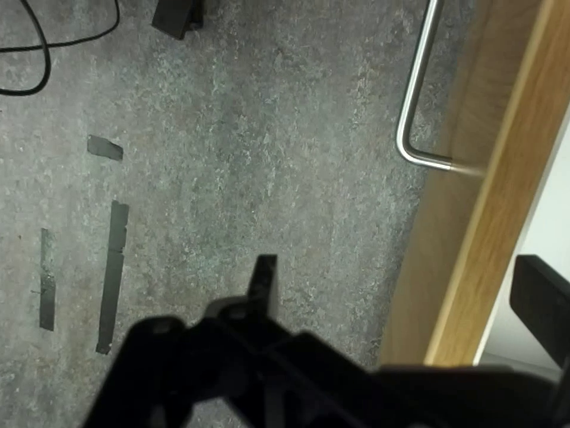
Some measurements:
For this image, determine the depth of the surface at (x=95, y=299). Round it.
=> ~51 inches
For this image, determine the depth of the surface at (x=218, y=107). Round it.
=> ~41 inches
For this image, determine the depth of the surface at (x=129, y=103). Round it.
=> ~43 inches
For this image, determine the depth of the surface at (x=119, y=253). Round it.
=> ~49 inches
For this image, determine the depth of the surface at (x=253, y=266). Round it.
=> ~46 inches
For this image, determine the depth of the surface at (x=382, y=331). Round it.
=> ~45 inches
